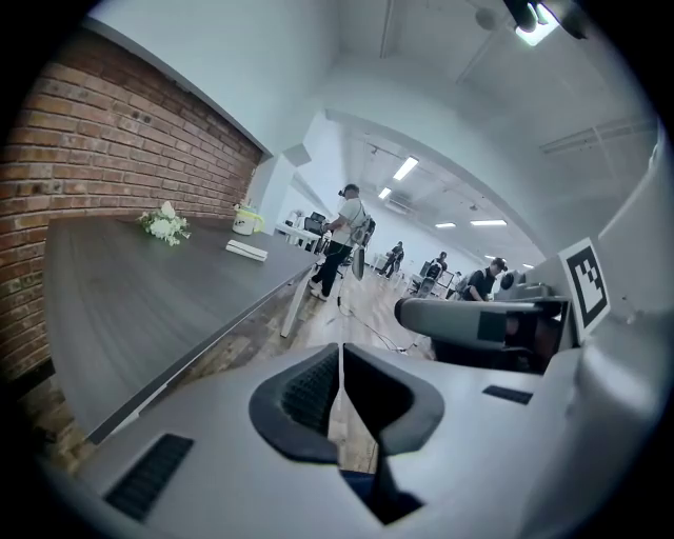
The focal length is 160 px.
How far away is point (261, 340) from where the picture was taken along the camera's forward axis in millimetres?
1087

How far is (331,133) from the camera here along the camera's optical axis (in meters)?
2.22

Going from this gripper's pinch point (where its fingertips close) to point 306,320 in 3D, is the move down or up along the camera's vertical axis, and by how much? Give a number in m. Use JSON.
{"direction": "down", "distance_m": 0.490}

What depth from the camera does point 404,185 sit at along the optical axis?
13.962ft

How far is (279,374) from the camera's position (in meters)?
0.06

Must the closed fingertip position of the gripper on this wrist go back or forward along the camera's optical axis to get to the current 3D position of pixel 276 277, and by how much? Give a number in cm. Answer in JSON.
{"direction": "forward", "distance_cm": 41.4}

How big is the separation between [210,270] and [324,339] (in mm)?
1269

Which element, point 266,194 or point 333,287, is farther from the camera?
point 333,287

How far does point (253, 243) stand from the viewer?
77.1cm

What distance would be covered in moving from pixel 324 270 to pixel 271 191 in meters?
1.27

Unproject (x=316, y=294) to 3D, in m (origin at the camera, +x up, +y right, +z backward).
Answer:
(-0.367, -0.302, -2.256)

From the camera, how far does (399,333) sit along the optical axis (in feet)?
7.04

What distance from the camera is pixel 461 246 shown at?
4268mm

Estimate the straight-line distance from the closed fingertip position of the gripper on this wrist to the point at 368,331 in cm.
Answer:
197.5

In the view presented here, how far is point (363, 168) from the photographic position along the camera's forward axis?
4.34 meters

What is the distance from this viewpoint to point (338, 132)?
2485mm

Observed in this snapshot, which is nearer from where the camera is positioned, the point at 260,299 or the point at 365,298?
the point at 260,299

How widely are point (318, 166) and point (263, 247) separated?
228.1cm

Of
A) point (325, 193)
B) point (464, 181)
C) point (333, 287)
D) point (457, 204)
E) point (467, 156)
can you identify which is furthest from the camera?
point (457, 204)

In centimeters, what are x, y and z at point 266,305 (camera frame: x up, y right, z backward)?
(-38.0, -72.2, -153.0)

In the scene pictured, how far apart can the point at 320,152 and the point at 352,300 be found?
8.283 feet

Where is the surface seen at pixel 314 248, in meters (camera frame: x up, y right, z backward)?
(0.355, -0.412, -2.802)

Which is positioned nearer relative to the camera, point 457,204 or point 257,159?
point 257,159

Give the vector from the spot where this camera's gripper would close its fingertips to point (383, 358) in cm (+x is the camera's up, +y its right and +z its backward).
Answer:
(0.2, 1.8, 2.9)

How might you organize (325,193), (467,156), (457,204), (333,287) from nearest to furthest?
(467,156) → (333,287) → (325,193) → (457,204)

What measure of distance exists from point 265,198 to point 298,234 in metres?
0.80

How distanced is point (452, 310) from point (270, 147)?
165.8 centimetres
